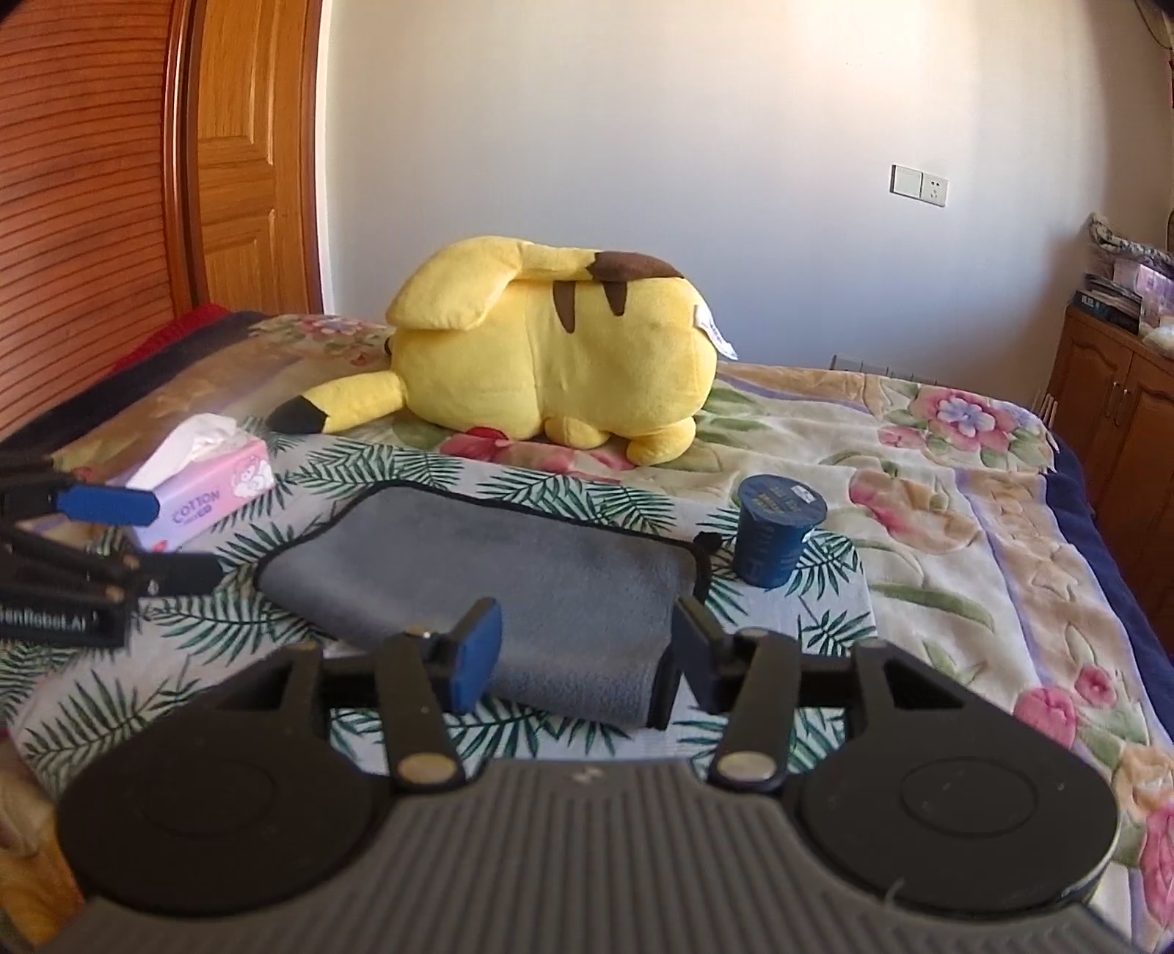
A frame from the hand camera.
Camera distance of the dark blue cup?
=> 36.7 cm.
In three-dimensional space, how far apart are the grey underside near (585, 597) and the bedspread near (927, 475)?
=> 48.4 cm.
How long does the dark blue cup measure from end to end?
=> 8.4 cm.
